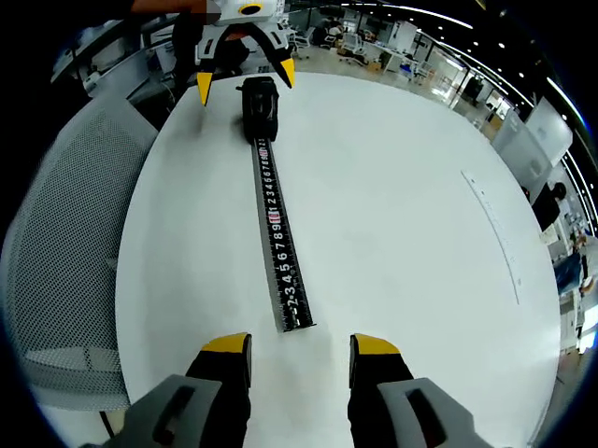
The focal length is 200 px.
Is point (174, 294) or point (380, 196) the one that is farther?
point (380, 196)

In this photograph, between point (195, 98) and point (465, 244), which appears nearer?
point (465, 244)

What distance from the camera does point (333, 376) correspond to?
13.4cm

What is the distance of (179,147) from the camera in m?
0.231

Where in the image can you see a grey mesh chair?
(76, 234)

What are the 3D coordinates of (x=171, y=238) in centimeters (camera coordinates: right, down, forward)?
(-13.4, 0.1, 17.1)

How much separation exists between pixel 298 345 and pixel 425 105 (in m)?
0.679

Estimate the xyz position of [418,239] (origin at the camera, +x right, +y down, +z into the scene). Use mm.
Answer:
(132, 2, 198)

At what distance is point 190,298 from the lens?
0.490ft

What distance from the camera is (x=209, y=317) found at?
14.5 centimetres

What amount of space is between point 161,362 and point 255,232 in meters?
0.159

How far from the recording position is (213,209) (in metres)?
0.190

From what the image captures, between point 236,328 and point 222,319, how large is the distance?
0.046ft

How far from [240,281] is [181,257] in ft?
0.215

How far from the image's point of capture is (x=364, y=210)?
0.676 ft

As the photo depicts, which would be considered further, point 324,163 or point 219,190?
point 324,163

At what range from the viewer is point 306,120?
0.888 ft

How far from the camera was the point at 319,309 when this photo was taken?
0.158 m
